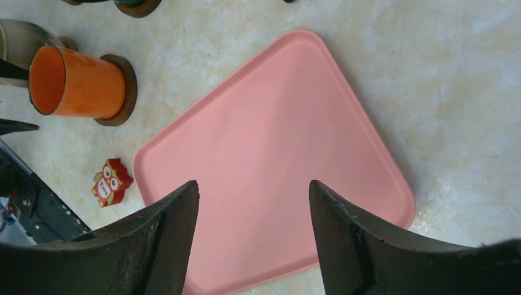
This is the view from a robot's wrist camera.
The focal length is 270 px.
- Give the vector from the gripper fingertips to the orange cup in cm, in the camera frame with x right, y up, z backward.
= (-22.0, 10.2, -17.1)
